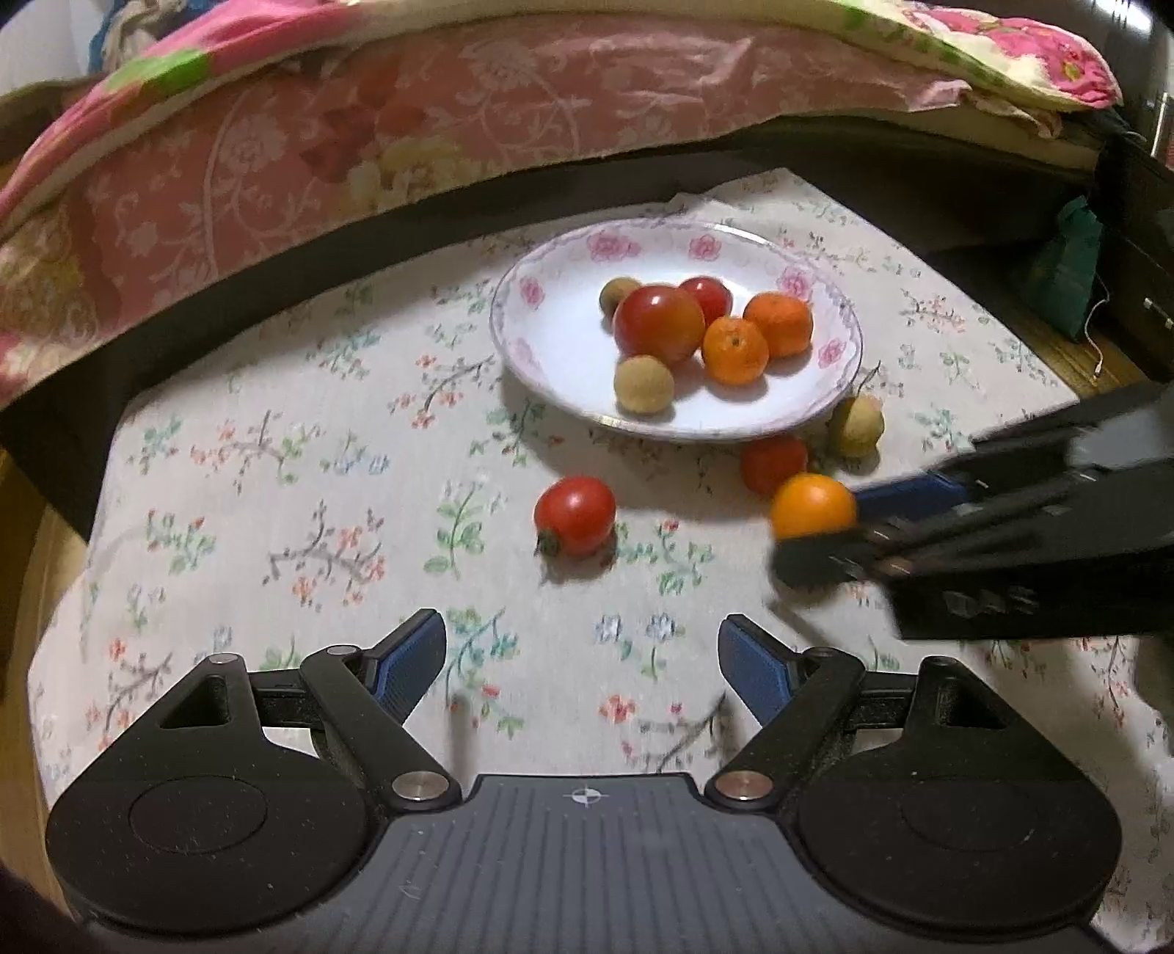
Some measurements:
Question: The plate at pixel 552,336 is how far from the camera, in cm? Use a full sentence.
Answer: Measured from the camera, the plate at pixel 552,336 is 27 centimeters away.

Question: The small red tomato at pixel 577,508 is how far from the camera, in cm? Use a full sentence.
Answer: Measured from the camera, the small red tomato at pixel 577,508 is 19 centimeters away.

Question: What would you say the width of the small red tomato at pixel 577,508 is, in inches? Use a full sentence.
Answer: The width of the small red tomato at pixel 577,508 is 1 inch.

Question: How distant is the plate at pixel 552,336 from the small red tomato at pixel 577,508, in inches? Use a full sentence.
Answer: A straight line from the small red tomato at pixel 577,508 to the plate at pixel 552,336 would be 4 inches long.

